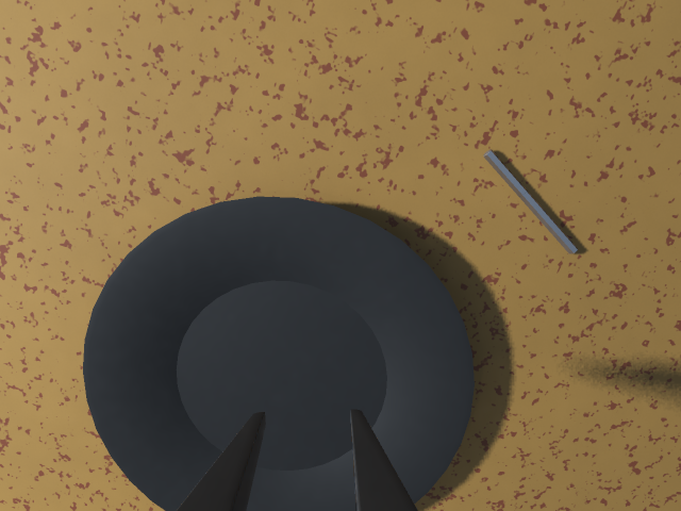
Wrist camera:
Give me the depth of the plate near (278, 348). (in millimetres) 197 millimetres
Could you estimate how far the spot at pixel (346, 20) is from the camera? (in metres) 0.17 metres
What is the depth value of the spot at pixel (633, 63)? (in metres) 0.17 metres
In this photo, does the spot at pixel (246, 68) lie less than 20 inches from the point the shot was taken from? Yes
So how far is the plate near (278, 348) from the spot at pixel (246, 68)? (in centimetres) 14 centimetres
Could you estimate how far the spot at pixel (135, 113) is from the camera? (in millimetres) 175 millimetres
